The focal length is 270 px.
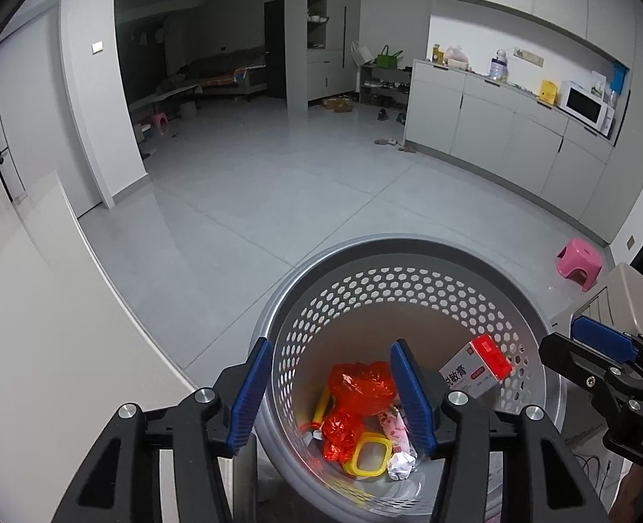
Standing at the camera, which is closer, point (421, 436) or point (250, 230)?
point (421, 436)

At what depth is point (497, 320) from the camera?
0.794 feet

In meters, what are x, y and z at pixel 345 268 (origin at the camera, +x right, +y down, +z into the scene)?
(0.023, 0.007, 0.265)

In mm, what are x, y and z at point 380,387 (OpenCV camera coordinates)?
(67, 144, 286)

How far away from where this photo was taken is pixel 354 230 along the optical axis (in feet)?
4.636

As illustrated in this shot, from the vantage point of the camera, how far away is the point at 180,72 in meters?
4.877

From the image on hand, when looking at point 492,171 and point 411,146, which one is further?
point 411,146

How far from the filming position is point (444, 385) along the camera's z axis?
0.079 metres

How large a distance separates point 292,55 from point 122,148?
7.359ft

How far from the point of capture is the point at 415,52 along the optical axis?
102.76 inches

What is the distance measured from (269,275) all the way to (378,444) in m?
0.965

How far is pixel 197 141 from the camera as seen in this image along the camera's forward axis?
2537 mm

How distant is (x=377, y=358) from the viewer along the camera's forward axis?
346 mm

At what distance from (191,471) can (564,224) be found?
2521mm

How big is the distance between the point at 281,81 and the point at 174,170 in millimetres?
2453

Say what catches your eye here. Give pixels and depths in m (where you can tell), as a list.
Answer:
- red-and-white box [478,365]: 0.221 m
- pink-printed packet [393,425]: 0.319 m
- yellow square ring [369,456]
- grey perforated bin [402,262]: 0.279 m
- crumpled red wrapper [360,385]: 0.281 m
- pink stool [578,262]

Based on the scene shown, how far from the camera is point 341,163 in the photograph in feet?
6.466
